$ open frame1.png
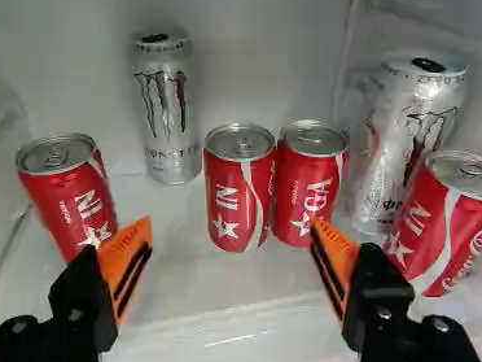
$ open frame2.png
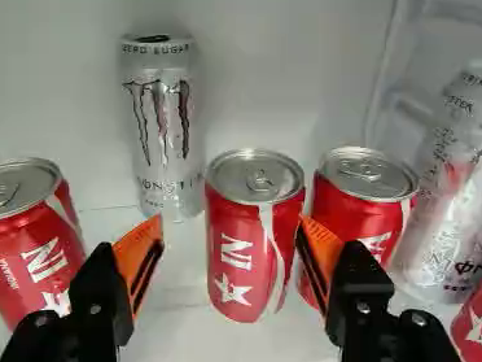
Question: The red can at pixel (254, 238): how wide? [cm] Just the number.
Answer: 5.0

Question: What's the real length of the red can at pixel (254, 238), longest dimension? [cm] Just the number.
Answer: 10.8

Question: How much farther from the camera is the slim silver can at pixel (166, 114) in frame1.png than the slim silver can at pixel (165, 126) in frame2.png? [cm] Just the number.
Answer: 7.0

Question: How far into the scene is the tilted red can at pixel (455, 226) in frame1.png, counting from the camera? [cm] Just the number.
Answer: 19.8

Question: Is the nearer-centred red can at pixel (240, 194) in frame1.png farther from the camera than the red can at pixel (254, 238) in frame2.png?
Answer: yes

